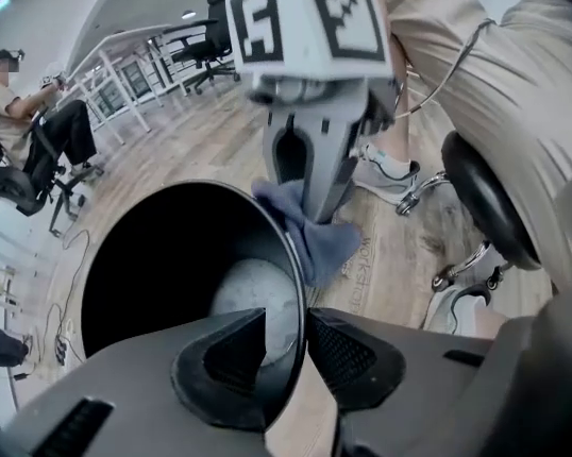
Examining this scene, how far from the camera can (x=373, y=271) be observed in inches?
12.60

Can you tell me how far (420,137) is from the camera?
549 mm

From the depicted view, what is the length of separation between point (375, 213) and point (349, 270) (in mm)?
175

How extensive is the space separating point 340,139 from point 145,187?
0.82m

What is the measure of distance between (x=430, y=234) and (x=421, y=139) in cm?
51.4

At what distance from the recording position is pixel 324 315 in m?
0.09

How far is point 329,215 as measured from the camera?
14.0cm

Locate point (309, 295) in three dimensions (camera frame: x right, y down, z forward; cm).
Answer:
(4.9, 13.9, 31.4)

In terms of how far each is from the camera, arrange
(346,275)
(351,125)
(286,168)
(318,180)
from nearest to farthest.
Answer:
(351,125) < (318,180) < (286,168) < (346,275)

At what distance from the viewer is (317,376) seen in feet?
0.77

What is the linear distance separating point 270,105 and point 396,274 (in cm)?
38.2

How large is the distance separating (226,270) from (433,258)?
0.45 meters

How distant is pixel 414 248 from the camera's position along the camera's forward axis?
1.085 feet

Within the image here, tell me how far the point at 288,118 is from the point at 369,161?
307 millimetres

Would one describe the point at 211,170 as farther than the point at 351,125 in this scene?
Yes

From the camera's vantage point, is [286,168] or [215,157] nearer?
[286,168]

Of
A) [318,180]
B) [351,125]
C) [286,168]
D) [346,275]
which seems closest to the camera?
[351,125]

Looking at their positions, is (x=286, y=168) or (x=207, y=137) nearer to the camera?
(x=286, y=168)

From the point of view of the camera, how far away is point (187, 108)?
98.7 cm

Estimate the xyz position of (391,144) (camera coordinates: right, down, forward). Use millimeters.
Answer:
(240, -194, 303)

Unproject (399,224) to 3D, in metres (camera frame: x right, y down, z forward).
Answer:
(0.292, -0.010, 0.365)

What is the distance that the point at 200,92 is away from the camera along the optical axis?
1176 millimetres

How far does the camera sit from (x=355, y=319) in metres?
0.08
